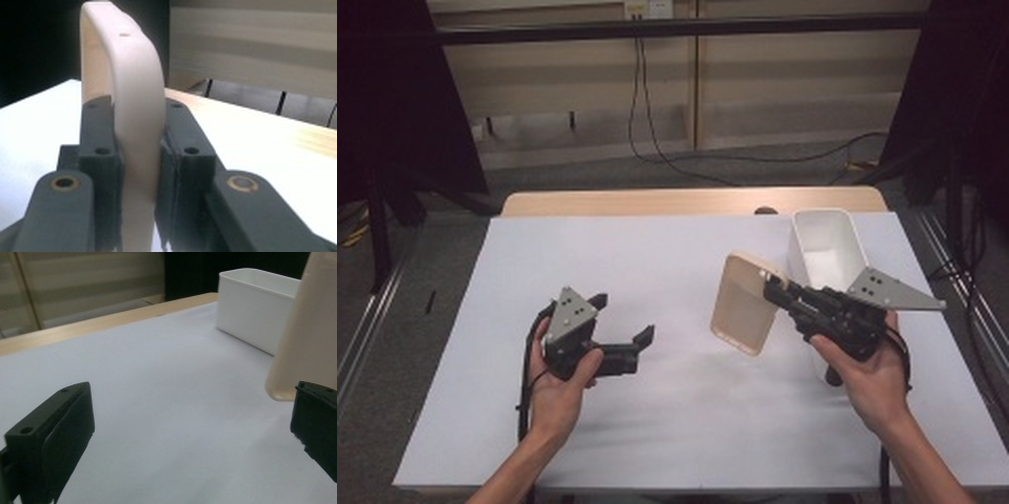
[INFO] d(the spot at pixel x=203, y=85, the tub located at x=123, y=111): 85 inches.
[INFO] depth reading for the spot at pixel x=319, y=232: 13 inches.
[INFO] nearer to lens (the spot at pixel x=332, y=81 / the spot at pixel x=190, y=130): The spot at pixel x=190, y=130.
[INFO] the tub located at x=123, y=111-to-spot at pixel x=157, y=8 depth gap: 51 inches.
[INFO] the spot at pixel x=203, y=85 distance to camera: 88 inches.
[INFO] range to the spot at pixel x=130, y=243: 4 inches.
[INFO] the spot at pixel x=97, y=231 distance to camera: 3 inches.
